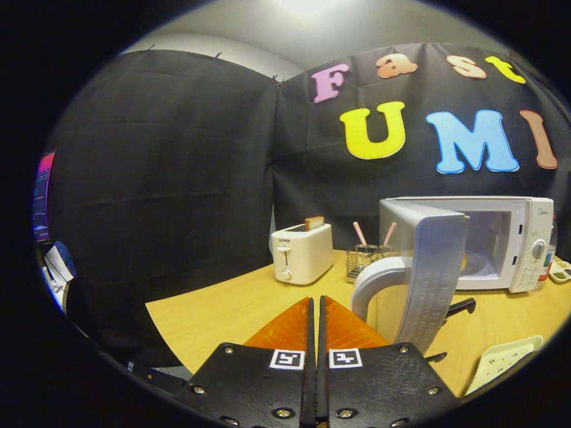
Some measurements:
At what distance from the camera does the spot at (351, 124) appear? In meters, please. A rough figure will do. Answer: Roughly 0.76 meters from the viewpoint.
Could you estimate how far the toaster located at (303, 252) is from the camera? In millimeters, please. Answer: Estimated at 460 millimeters.
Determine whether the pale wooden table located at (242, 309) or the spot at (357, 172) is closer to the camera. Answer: The pale wooden table located at (242, 309) is closest.
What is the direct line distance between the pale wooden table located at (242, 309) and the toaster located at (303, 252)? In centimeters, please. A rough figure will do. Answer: About 21 centimeters apart.
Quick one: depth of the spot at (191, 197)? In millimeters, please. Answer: Somewhere near 745 millimeters.
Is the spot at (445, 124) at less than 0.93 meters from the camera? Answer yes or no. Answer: Yes.
